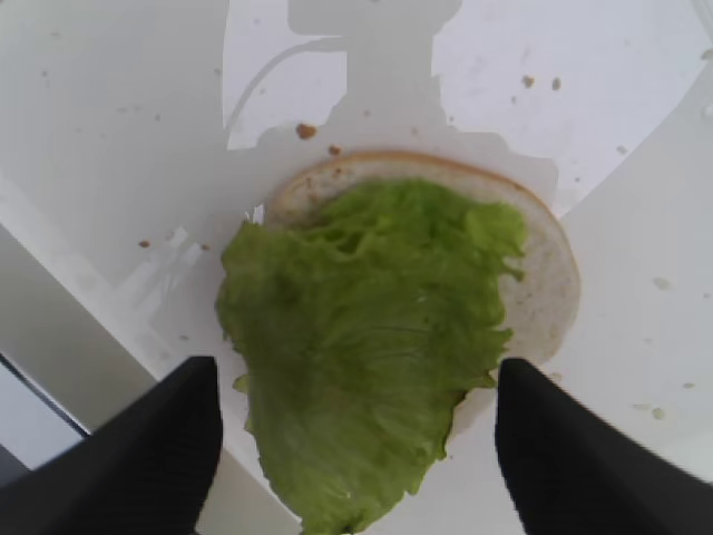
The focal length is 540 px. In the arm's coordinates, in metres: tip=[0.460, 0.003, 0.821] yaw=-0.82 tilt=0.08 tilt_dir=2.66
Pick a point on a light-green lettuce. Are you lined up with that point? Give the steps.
Light-green lettuce: at (368, 336)
Where the gripper would land: (362, 370)
Gap right in the picture ≈ 0.001 m
Gap up in the picture ≈ 0.009 m
Picture right, in the arm's axes = (cos(yaw), sin(yaw)) = (cos(-0.82), sin(-0.82)) = (0.682, -0.731)
Picture up, in the arm's axes = (-sin(yaw), cos(yaw)) = (0.731, 0.682)
Move = gap right * picture right + gap up * picture up = 0.001 * (0.682, -0.731) + 0.009 * (0.731, 0.682) = (0.007, 0.005) m
New position = tip + move = (0.460, 0.003) + (0.007, 0.005) = (0.467, 0.008) m
Length of the move = sqrt(0.007^2 + 0.005^2) = 0.009 m
Lined up (within 0.02 m)? 0.009 < 0.02, so yes
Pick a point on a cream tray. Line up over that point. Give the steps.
Cream tray: at (624, 135)
Where the gripper would land: (362, 370)
Gap right in the picture ≈ 0.063 m
Gap up in the picture ≈ 0.051 m
Picture right, in the arm's axes = (cos(yaw), sin(yaw)) = (cos(-0.82), sin(-0.82)) = (0.682, -0.731)
Picture up, in the arm's axes = (-sin(yaw), cos(yaw)) = (0.731, 0.682)
Move = gap right * picture right + gap up * picture up = 0.063 * (0.682, -0.731) + 0.051 * (0.731, 0.682) = (0.080, -0.011) m
New position = tip + move = (0.460, 0.003) + (0.080, -0.011) = (0.540, -0.008) m
Length of the move = sqrt(0.080^2 + (-0.011)^2) = 0.081 m
Lined up before the move (within 0.02 m)? 0.081 >= 0.02, so no
